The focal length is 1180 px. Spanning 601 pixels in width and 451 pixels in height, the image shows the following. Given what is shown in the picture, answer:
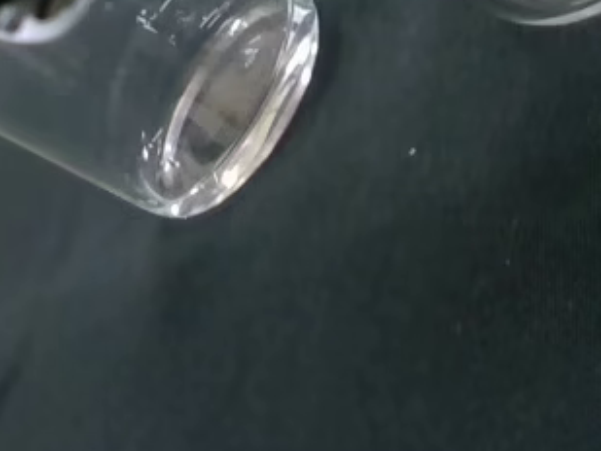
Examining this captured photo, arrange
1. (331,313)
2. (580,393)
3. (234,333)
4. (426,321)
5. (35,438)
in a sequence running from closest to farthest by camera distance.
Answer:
1. (580,393)
2. (426,321)
3. (331,313)
4. (234,333)
5. (35,438)

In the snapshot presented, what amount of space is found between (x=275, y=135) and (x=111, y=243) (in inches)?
2.67

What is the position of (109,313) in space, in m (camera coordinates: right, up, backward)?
(-0.045, -0.021, -0.276)

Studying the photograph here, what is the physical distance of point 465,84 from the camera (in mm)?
201

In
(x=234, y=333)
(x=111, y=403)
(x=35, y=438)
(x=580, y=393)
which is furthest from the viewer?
(x=35, y=438)

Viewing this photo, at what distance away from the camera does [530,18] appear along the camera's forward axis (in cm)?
18.7

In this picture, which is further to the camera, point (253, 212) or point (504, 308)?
point (253, 212)

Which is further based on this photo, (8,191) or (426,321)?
(8,191)

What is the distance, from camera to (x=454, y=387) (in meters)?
0.169

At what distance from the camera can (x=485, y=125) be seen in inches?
7.52

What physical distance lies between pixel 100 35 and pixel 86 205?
6.9 centimetres

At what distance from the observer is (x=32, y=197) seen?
1.198 feet

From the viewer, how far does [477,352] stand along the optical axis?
0.553 ft

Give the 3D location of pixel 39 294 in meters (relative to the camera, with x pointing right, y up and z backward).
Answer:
(-0.071, -0.019, -0.320)

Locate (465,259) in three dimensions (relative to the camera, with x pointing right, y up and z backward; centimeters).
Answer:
(2.5, -0.5, -18.0)

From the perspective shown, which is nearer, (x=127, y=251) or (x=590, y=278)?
(x=590, y=278)

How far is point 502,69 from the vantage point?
0.638ft

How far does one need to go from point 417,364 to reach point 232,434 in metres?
0.046

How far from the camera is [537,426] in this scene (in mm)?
154

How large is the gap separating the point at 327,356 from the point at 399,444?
28 millimetres

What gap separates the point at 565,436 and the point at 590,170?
0.127 ft

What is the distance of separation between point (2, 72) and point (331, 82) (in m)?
0.069

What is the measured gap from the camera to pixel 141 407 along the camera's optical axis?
243 millimetres
